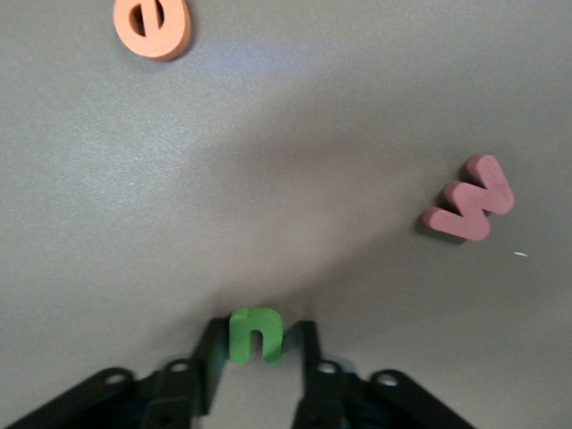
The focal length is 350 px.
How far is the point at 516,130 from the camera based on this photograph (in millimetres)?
138

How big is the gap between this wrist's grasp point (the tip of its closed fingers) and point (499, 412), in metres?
0.12

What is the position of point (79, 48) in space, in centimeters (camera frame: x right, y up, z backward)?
(-8.0, 6.4, -13.1)

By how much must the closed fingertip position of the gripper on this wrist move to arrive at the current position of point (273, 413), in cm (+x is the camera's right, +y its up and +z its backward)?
(0.4, -3.5, 0.0)

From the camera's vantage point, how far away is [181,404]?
0.09 metres

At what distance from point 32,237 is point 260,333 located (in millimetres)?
106

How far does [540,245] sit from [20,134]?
0.22m

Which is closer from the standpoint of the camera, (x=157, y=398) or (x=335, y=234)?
(x=157, y=398)

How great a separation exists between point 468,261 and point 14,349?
20.7 cm

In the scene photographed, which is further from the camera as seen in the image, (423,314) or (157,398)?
(423,314)

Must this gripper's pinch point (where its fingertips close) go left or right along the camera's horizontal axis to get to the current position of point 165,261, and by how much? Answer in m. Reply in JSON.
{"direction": "left", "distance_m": 0.042}

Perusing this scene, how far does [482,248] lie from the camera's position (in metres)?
0.15

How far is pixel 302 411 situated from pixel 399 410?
2.8 centimetres

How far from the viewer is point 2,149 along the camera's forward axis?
0.14 m

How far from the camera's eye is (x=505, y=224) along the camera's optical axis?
14.6 centimetres

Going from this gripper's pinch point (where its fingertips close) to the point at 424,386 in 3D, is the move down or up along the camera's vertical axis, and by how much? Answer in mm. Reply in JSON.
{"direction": "down", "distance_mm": 21}

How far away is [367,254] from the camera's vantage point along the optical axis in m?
0.15

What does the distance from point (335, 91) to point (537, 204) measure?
3.83 inches

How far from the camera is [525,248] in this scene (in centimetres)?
14.8

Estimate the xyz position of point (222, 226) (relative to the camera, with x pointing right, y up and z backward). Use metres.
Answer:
(-0.028, -0.004, -0.145)

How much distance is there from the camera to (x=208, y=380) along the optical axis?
12.6 cm

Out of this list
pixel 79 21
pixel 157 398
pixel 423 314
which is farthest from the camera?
pixel 423 314

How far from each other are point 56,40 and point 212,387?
0.15 metres

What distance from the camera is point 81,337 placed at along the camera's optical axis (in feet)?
0.51

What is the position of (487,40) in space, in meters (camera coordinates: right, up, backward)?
(0.076, 0.067, -0.131)

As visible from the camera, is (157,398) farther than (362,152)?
No

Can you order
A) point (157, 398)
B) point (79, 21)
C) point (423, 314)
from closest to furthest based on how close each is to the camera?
point (157, 398), point (79, 21), point (423, 314)
